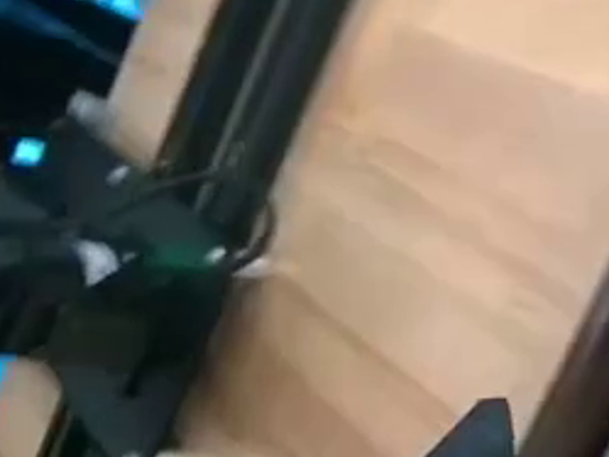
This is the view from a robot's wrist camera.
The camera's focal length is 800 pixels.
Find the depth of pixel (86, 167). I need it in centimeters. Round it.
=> 48
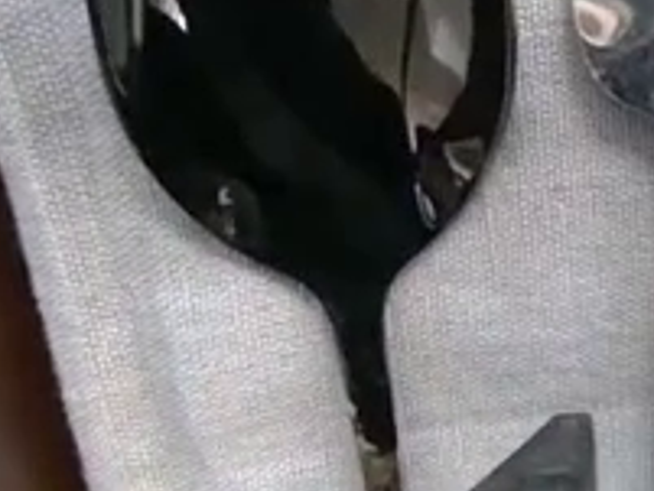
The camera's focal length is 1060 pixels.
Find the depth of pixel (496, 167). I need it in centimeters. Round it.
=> 10
